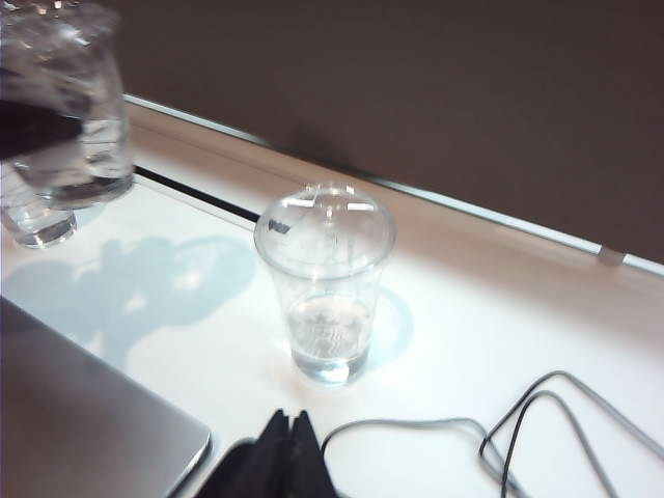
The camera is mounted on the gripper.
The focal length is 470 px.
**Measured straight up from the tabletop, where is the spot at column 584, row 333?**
It's 0.0 inches up.

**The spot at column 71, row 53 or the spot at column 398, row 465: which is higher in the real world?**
The spot at column 71, row 53 is higher.

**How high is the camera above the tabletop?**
The camera is at 13.7 inches.

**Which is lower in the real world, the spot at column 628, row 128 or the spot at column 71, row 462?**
It's the spot at column 71, row 462.

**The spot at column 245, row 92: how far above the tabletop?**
It's 3.4 inches up.

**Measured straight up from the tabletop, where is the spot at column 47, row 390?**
Its height is 0.8 inches.

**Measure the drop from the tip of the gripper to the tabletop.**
I'd estimate 10.1 inches.

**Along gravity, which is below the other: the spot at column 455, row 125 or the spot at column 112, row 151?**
The spot at column 455, row 125 is lower.

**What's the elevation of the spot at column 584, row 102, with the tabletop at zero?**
Its height is 6.5 inches.

